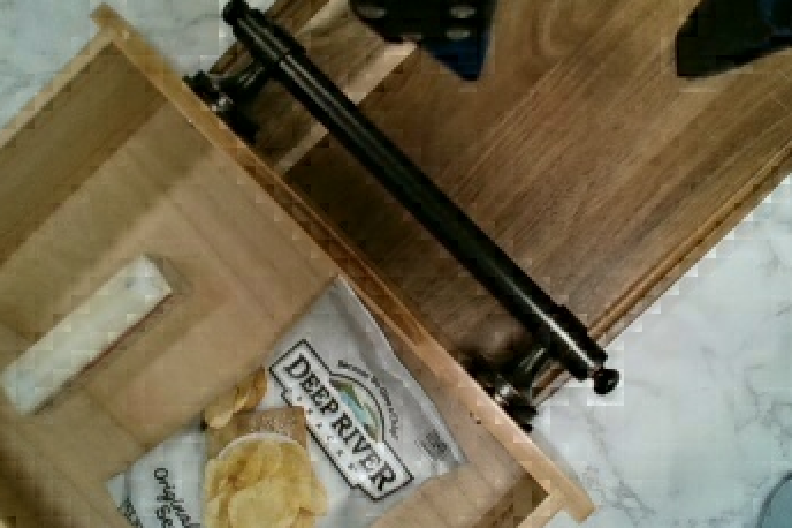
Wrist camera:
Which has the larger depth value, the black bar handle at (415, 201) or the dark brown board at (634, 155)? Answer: The dark brown board.
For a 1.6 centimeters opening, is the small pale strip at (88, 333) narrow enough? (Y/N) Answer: N.
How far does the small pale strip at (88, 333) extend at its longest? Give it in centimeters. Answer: About 11.6 centimeters.
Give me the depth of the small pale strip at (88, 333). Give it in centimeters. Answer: About 42.3 centimeters.
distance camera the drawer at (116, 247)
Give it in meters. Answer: About 0.463 meters.
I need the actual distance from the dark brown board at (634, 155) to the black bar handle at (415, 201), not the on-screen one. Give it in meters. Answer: About 0.154 meters.
